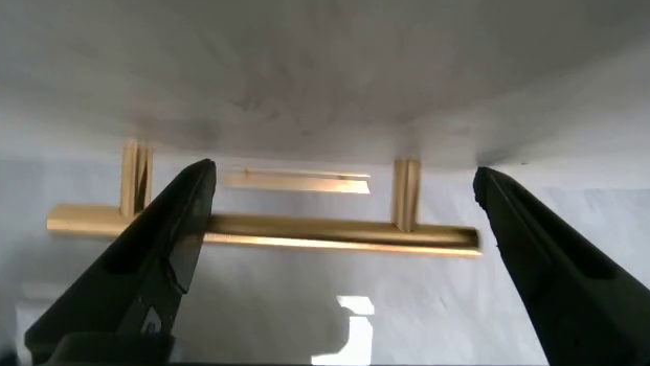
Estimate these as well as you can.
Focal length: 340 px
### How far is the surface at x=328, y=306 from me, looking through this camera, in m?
0.552 metres

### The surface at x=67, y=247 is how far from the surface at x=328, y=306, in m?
0.411 metres

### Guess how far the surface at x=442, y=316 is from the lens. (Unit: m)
0.573 metres

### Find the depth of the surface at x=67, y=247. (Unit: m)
0.516 metres

